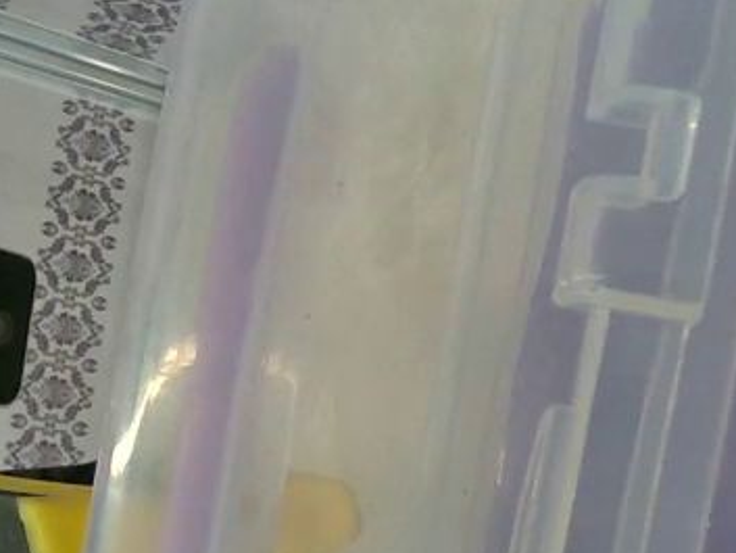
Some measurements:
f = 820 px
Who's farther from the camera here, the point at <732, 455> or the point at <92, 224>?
point at <92, 224>

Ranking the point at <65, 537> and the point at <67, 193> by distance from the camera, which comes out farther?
point at <67, 193>

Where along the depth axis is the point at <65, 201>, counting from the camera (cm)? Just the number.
75.4

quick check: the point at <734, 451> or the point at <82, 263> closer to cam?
point at <734, 451>

